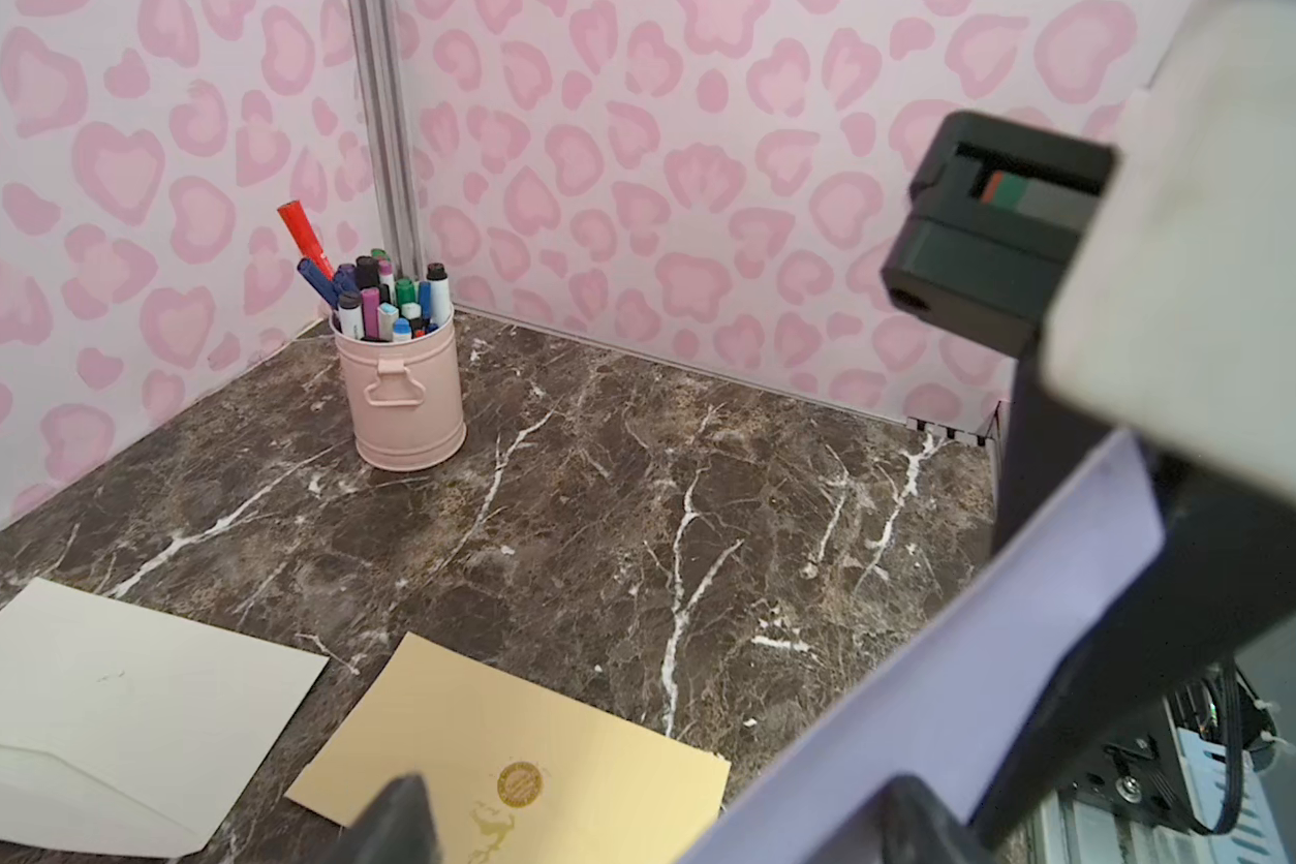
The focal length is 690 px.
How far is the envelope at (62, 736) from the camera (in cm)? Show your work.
Actual size ≈ 15.1 cm
Edge pixels: (33, 844), (101, 597)
Size in the image = √((101 − 33)² + (844 − 597)²) = 256 px
Depth = focal length × actual size / size in the image = 690 × 15.1 / 256 = 40.7 cm
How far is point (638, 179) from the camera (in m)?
0.757
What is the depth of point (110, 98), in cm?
53.1
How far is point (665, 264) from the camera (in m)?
0.796
